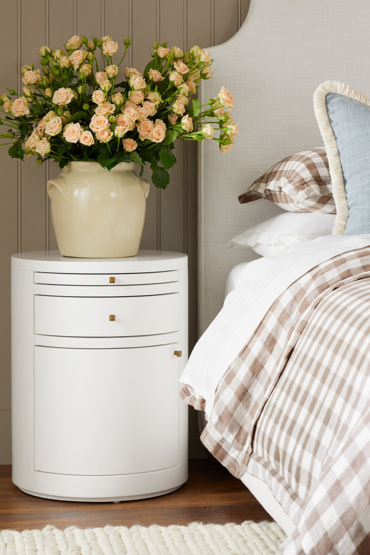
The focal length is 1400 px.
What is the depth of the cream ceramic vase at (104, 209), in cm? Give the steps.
Edge pixels: (47, 188), (149, 188)
Physical size ≈ 26.3 cm
Apparent size = 149 - 47 = 102 px
Distance = focal length × physical size / apparent size = 1400 × 26.3 / 102 = 361.0 cm
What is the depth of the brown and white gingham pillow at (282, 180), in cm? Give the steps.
Edge pixels: (238, 197), (333, 197)
Physical size ≈ 24.4 cm
Apparent size = 333 - 238 = 95 px
Distance = focal length × physical size / apparent size = 1400 × 24.4 / 95 = 359.6 cm
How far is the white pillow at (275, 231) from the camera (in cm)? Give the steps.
Edge pixels: (240, 246), (330, 214)
Physical size ≈ 24.6 cm
Apparent size = √((330 - 240)² + (246 - 214)²) = 96 px
Distance = focal length × physical size / apparent size = 1400 × 24.6 / 96 = 358.8 cm
